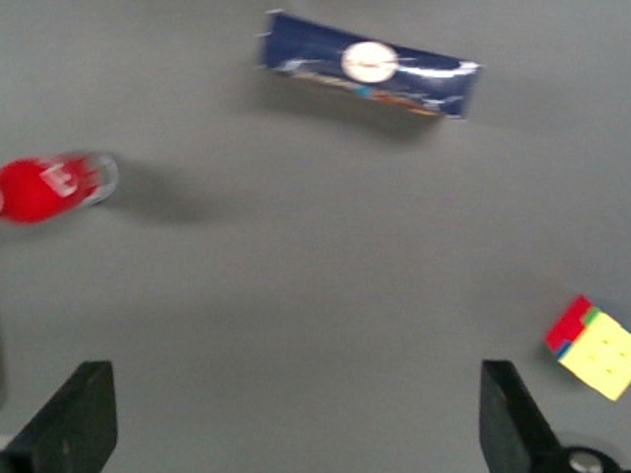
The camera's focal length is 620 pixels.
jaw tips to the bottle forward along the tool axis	31 cm
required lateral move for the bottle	left
